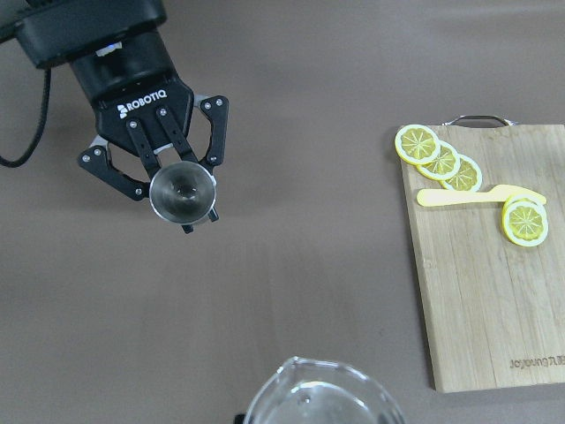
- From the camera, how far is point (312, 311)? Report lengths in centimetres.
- 48.1 cm
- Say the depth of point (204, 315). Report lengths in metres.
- 0.468 m
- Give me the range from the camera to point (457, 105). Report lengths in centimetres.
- 58.6 cm
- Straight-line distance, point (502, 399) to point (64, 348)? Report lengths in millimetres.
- 497 mm
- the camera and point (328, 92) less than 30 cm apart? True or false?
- false
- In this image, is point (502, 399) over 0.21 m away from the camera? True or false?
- true
